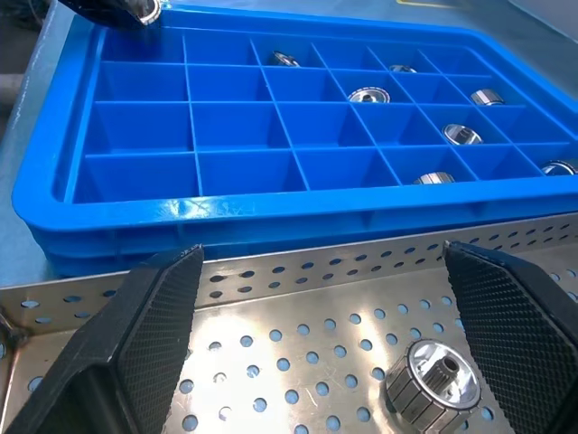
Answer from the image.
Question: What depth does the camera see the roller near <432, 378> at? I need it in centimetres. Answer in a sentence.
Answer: Along the camera's viewing axis, the roller near <432, 378> is 15.4 centimetres out.

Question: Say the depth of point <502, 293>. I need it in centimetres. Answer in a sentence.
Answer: Point <502, 293> lies at roughly 7.6 centimetres from the camera.

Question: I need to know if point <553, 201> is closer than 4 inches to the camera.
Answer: no

